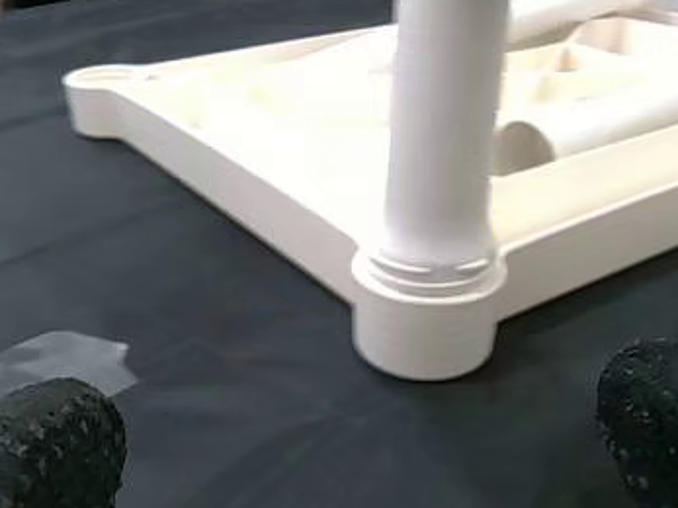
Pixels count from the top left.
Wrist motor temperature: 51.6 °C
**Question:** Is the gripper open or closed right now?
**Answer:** The gripper is open, with its two dark fingertips spread wide apart.

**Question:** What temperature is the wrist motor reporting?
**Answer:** The wrist motor is reporting 51.6 °C.

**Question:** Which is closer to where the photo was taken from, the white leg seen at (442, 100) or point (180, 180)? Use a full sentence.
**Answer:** In the comparison between the white leg seen at (442, 100) and point (180, 180), the closer to the camera is the white leg seen at (442, 100).

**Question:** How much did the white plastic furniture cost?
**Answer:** Can't tell from the photo.

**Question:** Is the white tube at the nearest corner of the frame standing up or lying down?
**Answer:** It is standing upright in the corner socket.

